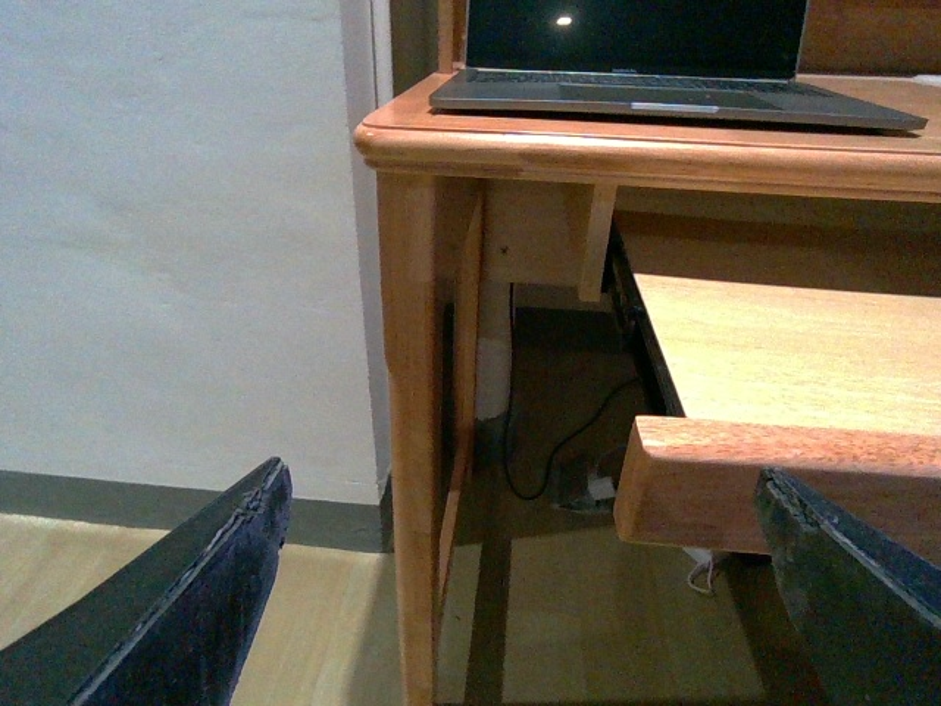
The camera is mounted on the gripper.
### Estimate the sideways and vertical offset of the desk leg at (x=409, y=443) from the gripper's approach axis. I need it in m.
0.056 metres left, 0.218 metres down

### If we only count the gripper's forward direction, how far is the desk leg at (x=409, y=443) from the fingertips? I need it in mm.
291 millimetres

